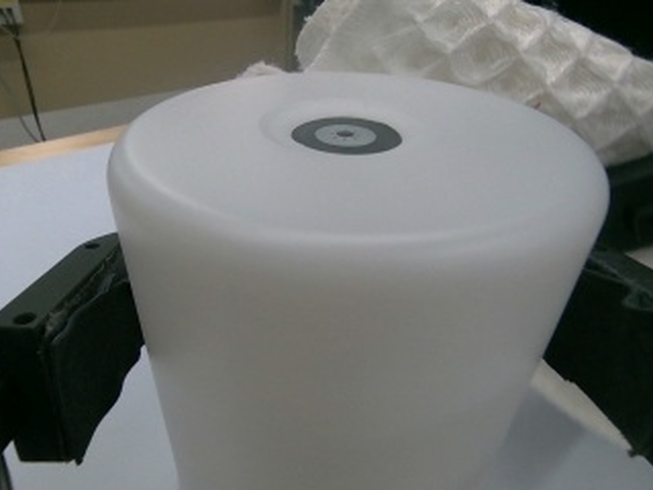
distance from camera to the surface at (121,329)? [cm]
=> 8.1 cm
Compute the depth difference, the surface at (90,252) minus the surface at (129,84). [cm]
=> -139.8 cm
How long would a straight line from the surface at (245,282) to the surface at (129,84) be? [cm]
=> 168.1 cm
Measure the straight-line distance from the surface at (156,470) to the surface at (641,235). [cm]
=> 16.8 cm
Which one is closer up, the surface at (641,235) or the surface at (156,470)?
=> The surface at (641,235)
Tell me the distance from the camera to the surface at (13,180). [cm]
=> 30.5 cm
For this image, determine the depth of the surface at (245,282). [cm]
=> 5.1 cm
